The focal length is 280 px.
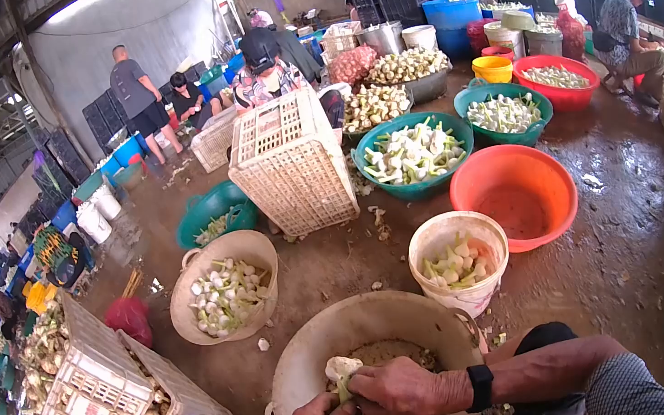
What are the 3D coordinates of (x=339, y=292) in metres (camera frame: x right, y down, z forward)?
(0.028, 0.318, 1.012)

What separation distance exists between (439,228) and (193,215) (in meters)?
1.410

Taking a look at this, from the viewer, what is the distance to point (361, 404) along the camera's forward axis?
277 millimetres

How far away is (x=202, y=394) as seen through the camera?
29.56 inches

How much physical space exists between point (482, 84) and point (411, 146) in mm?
733

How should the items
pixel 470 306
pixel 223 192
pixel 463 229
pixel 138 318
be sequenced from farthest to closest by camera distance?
pixel 223 192 → pixel 138 318 → pixel 463 229 → pixel 470 306

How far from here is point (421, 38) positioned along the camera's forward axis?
2.194m

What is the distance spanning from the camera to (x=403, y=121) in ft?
4.528

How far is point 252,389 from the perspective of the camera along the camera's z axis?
79.1 cm

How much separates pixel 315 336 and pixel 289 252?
52.9cm

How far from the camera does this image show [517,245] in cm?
73.1

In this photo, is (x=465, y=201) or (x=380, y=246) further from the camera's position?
(x=380, y=246)

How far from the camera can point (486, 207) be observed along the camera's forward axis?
974mm

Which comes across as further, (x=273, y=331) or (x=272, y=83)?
(x=272, y=83)

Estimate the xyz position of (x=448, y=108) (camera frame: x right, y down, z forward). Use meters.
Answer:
(0.797, -0.675, 1.709)

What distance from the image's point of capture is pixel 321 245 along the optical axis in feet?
3.907

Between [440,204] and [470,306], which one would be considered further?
[440,204]

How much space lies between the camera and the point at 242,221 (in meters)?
1.357

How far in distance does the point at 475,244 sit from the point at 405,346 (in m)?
0.382

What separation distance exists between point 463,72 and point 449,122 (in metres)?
1.328

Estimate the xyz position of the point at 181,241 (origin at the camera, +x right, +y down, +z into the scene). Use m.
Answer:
(-0.876, 0.201, 1.451)

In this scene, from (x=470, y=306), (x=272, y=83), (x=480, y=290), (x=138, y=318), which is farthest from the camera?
(x=272, y=83)

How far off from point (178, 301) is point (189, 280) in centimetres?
13.1
